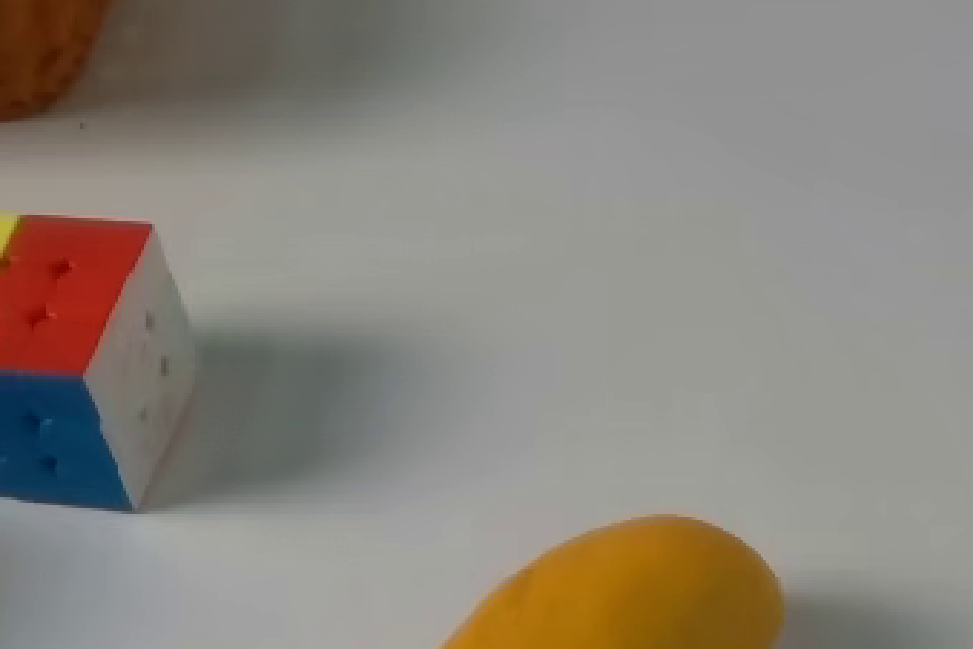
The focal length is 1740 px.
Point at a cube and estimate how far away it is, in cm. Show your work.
Position in the image: (41, 360)
Edge pixels: (24, 499), (54, 216)
Apparent span = √((54 - 24)² + (499 - 216)²) = 285 px
Real span ≈ 7.6 cm
Depth = focal length × real span / apparent span = 1740 × 7.6 / 285 = 46.4 cm
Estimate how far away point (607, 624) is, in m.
0.36
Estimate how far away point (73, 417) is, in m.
0.44
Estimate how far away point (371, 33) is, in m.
0.59
